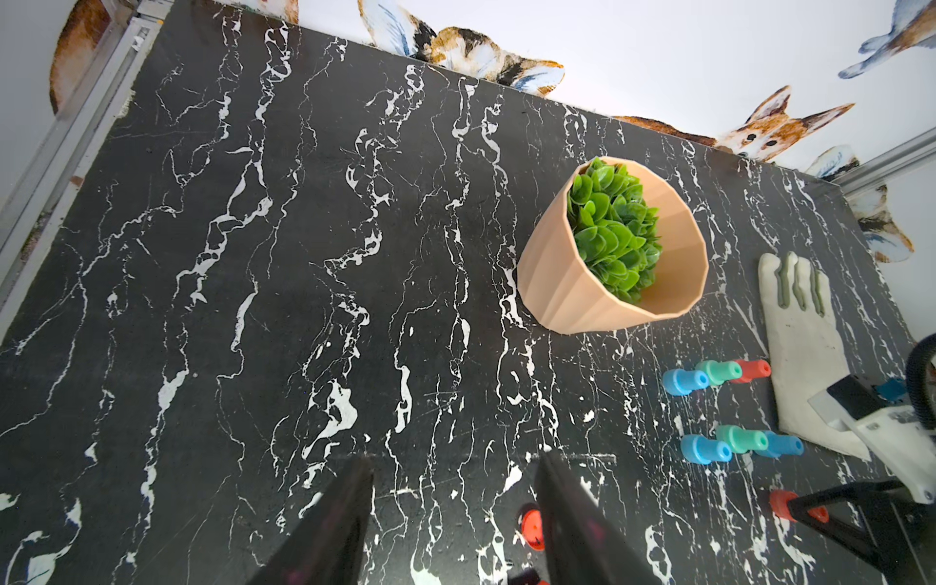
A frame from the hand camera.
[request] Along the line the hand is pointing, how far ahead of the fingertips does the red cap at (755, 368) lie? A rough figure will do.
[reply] The fingertips would come level with the red cap at (755, 368) after a forward move of 22 cm.
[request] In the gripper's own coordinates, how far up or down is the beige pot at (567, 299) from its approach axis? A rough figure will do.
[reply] The up/down move of the end effector in its own frame that lines it up with the beige pot at (567, 299) is 4 cm down.
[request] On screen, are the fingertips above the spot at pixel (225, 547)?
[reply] Yes.
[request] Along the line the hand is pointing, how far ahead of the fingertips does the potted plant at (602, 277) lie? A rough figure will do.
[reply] The fingertips would come level with the potted plant at (602, 277) after a forward move of 17 cm.
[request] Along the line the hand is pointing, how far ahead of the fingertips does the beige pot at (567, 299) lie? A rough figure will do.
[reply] The fingertips would come level with the beige pot at (567, 299) after a forward move of 17 cm.
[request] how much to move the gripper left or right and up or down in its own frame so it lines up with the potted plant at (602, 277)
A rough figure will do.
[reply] Aligning the claw with the potted plant at (602, 277) in the gripper's own frame takes 11 cm to the right and 2 cm down.
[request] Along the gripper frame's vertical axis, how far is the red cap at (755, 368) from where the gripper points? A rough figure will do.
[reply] The up/down move of the end effector in its own frame that lines it up with the red cap at (755, 368) is 15 cm down.
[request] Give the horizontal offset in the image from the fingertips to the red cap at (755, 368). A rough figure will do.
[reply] Relative to the jaws, the side-to-side position of the red cap at (755, 368) is 33 cm to the right.
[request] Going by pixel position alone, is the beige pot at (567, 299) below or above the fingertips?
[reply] In the camera image, the beige pot at (567, 299) is above the fingertips.
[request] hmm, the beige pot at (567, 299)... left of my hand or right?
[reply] With respect to the fingers, the beige pot at (567, 299) is located on the right.
